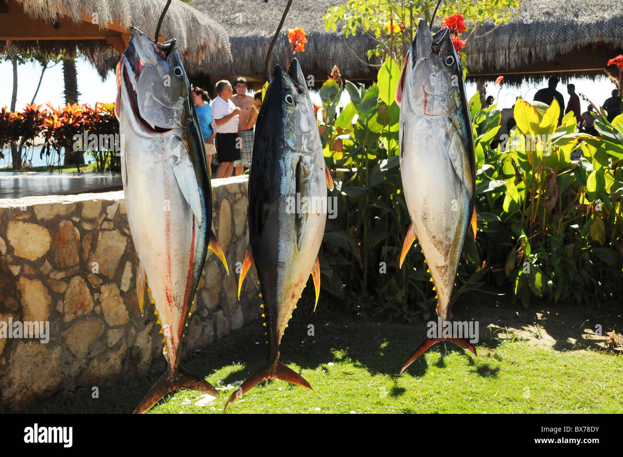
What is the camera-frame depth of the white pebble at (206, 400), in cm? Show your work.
Opposite edges: (195, 405), (212, 395)
Real span parallel to the image plane ≈ 12.6 cm
Apparent span = √((212 − 195)² + (405 − 395)²) = 20 px
Focal length ≈ 540 px
Depth = focal length × real span ÷ apparent span = 540 × 12.6 ÷ 20 = 340.2 cm
